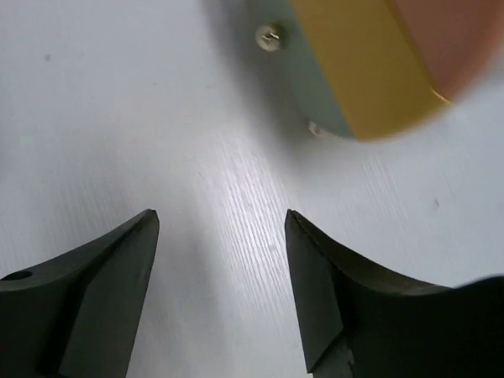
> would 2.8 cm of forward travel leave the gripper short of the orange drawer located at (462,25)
Yep.
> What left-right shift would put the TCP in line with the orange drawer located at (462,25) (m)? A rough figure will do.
Right: 0.09 m.
